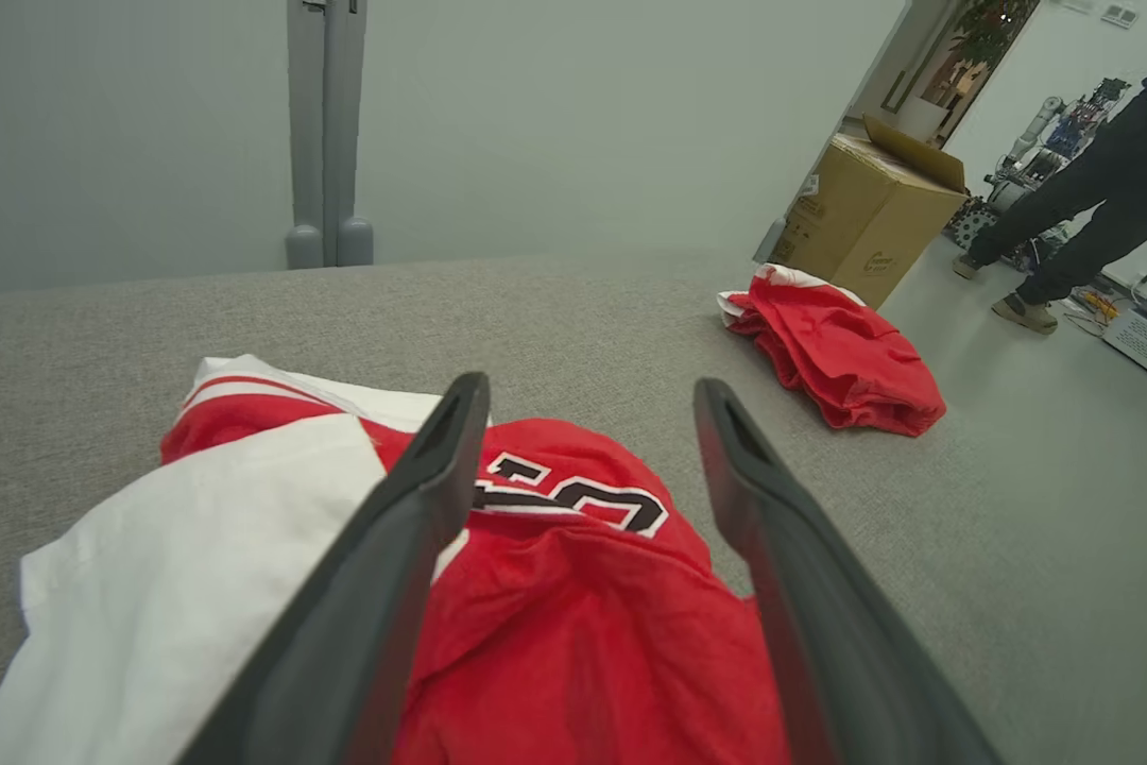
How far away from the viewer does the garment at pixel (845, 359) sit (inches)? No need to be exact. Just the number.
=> 13
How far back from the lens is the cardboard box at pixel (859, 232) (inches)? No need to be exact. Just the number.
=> 39
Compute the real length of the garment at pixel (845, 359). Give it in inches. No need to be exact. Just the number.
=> 7
